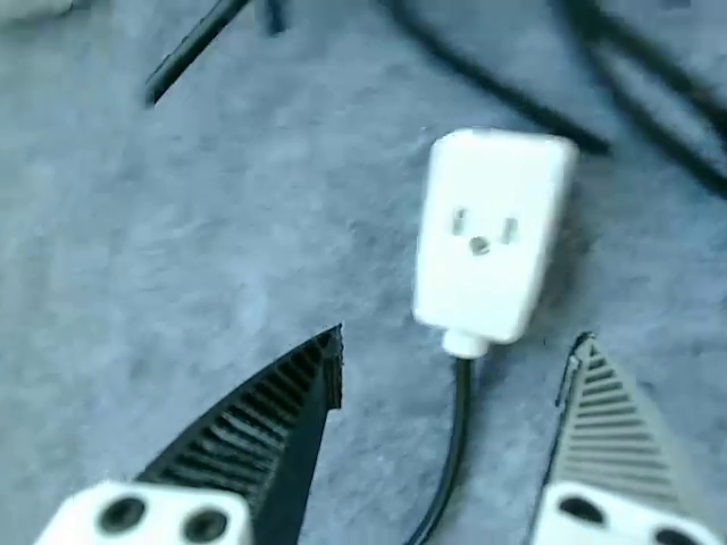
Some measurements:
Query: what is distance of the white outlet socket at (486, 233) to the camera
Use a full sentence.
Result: The distance between the lens and the white outlet socket at (486, 233) is 12.0cm.
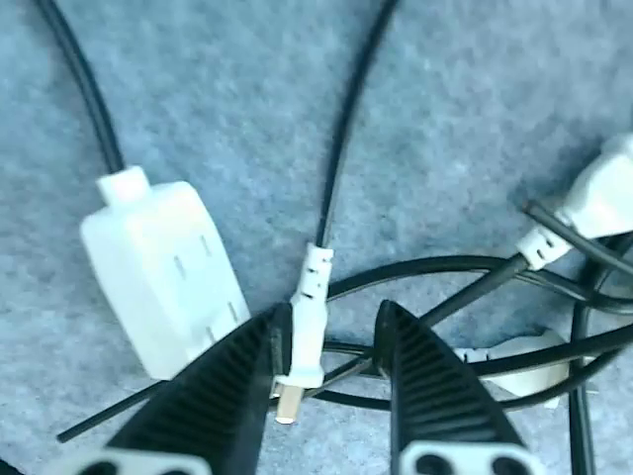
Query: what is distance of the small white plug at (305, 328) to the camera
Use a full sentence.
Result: The distance between the lens and the small white plug at (305, 328) is 14.5cm.
